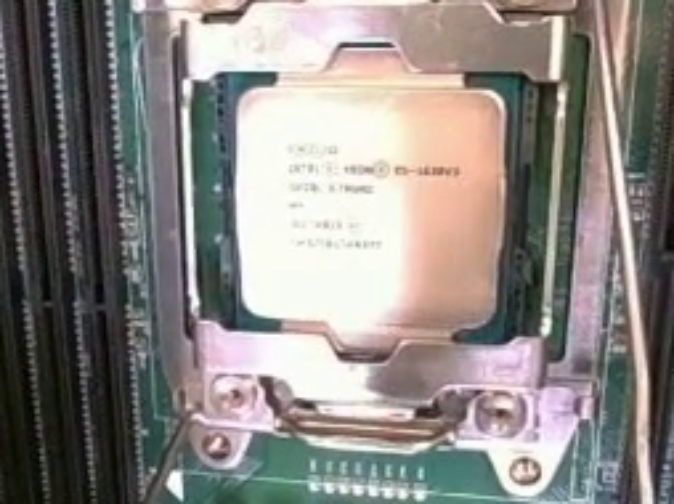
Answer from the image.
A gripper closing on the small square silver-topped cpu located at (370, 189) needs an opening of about 4.3 centimetres.
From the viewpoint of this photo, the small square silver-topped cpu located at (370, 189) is 16.7 centimetres away.
